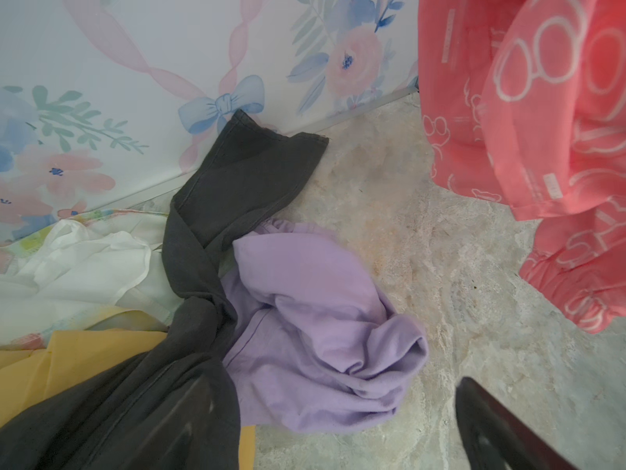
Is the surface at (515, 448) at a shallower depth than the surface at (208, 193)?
yes
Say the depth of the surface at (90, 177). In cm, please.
roughly 40.6 centimetres
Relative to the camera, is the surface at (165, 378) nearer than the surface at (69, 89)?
yes
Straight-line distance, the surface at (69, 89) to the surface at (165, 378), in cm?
roughly 33.7 centimetres
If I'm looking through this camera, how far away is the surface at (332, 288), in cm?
roughly 28.8 centimetres
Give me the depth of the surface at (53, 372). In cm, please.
roughly 21.5 centimetres
